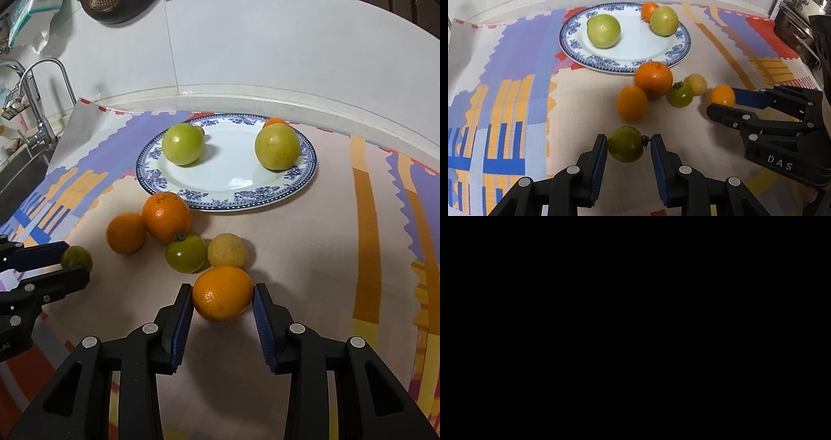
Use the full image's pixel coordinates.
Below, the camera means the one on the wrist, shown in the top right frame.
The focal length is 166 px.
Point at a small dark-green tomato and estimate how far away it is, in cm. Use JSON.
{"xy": [625, 148], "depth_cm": 11.3}
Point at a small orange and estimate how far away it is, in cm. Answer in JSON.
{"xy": [648, 10], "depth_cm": 27.3}
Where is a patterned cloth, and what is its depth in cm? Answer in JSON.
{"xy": [503, 88], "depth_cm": 18.9}
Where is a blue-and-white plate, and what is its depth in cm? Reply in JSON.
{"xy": [570, 42], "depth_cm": 23.3}
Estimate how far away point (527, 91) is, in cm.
18.8
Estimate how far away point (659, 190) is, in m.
0.076
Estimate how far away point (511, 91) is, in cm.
18.6
